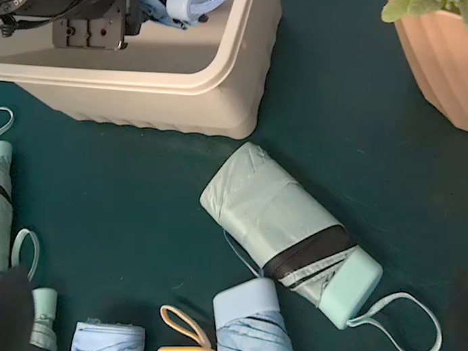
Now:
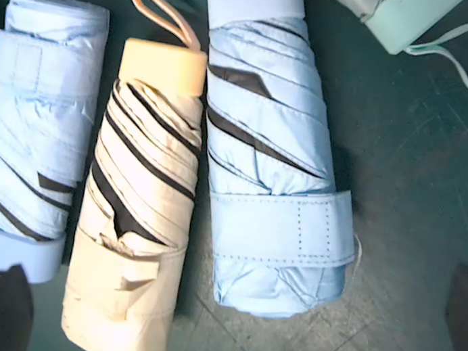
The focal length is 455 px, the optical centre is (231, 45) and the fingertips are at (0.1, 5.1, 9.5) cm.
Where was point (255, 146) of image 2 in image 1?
out of view
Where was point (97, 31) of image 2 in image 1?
[137, 345]
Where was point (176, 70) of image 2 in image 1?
out of view
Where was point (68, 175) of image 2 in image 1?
out of view
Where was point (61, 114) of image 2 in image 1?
out of view
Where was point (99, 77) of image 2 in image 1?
out of view
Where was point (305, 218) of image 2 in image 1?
out of view
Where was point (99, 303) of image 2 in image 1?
out of view
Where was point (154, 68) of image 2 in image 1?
out of view
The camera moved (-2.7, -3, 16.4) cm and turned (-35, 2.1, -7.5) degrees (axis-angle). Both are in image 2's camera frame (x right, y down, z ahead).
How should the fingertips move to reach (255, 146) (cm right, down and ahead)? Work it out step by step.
Same point in image 1: out of view, so can't triangulate
Estimated depth ≈ 23.8 cm
Right of the camera ≈ 1.2 cm
Down from the camera ≈ 4.9 cm
Offset = (right, down, depth) - fingertips = (1.2, 4.9, 23.8) - (0.1, 5.1, 9.5) = (1.1, -0.2, 14.3) cm
Between the fingers? no
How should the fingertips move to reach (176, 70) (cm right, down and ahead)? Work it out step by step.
Same point in image 1: out of view, so can't triangulate
Estimated depth ≈ 25.8 cm
Right of the camera = (x - centre x) * depth / focal length = (176 - 231) * 25.8 / 455 = -3.1 cm
Down from the camera = (y - centre y) * depth / focal length = (70 - 45) * 25.8 / 455 = 1.4 cm
Offset = (right, down, depth) - fingertips = (-3.1, 1.4, 25.8) - (0.1, 5.1, 9.5) = (-3.2, -3.7, 16.3) cm
Between the fingers? no
